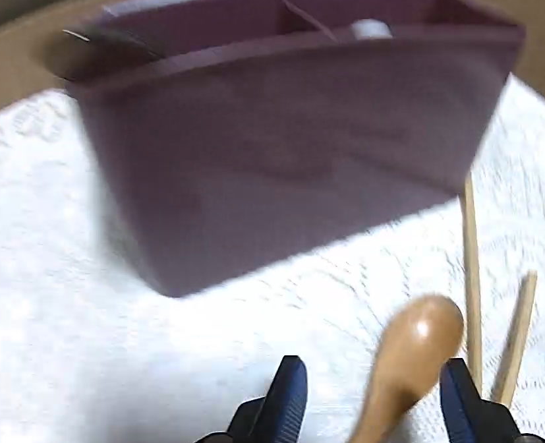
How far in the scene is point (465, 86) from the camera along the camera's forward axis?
0.502 ft

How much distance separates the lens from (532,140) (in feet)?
0.84

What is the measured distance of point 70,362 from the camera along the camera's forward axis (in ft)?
0.52

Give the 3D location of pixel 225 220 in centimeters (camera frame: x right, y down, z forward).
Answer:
(-1.8, -0.1, 15.4)

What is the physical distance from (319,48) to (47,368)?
0.551 feet

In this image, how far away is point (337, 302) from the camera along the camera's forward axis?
17.3cm

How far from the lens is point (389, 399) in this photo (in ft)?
0.45

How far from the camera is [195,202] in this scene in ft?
0.47

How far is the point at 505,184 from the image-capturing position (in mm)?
222

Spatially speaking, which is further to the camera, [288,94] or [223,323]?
[223,323]

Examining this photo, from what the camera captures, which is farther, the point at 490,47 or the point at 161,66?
the point at 490,47

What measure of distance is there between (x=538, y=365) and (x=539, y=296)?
40mm

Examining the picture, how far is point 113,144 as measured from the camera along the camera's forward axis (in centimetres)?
11.4

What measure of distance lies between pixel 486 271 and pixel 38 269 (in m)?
0.23

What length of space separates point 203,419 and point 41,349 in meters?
0.09

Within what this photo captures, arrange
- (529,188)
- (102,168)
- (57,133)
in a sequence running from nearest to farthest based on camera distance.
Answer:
(102,168) → (529,188) → (57,133)

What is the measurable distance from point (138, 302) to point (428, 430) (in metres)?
0.14

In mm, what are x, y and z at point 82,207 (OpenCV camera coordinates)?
(-112, -10, 219)

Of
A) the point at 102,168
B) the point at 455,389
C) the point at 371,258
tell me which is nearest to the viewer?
the point at 455,389

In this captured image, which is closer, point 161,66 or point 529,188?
point 161,66

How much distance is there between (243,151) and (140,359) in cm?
9.5

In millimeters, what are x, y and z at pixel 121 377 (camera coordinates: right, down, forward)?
(-66, 62, 153)

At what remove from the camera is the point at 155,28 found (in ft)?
0.51
